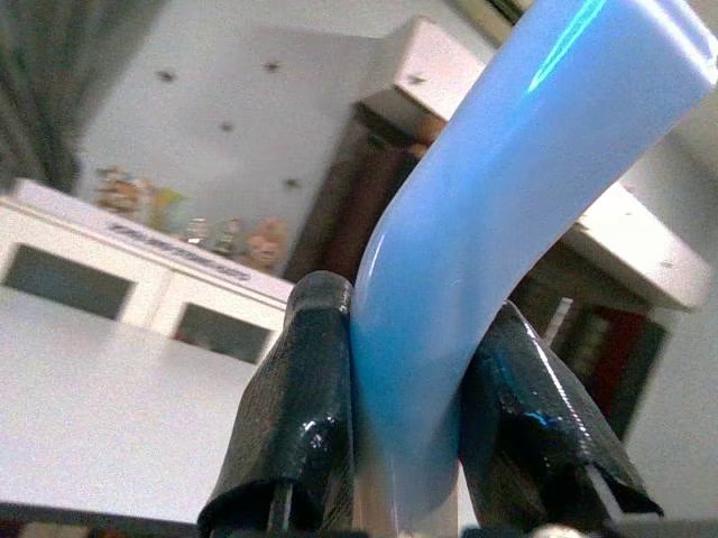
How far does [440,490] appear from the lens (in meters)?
0.075

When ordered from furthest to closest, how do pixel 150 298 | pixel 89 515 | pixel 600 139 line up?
pixel 150 298
pixel 89 515
pixel 600 139

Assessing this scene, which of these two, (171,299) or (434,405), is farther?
(171,299)

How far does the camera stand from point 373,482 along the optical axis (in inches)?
2.90

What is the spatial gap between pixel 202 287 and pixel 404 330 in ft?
3.343

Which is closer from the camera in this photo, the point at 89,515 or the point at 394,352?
the point at 394,352

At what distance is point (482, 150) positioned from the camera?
60mm

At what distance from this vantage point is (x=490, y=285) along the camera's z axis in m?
0.064

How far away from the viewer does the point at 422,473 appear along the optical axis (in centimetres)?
7.3

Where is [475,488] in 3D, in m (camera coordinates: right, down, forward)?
(0.017, 0.033, 0.067)

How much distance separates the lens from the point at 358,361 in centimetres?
7.0

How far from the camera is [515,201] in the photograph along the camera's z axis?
0.060 meters

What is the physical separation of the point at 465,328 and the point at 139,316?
3.381 ft

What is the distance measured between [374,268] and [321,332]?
12mm

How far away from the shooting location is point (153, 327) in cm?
97.7

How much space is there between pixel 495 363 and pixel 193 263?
1.065m

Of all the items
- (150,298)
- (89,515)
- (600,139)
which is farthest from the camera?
(150,298)

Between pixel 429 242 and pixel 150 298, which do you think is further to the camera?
pixel 150 298

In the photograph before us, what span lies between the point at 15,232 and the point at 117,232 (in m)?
0.182

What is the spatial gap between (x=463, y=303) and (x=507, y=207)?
1.4cm

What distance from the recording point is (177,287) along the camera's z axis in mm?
1000

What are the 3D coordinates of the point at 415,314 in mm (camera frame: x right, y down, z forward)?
(8, 7, 64)

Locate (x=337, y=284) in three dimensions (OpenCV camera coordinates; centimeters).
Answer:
(-0.4, 0.3, 8.6)
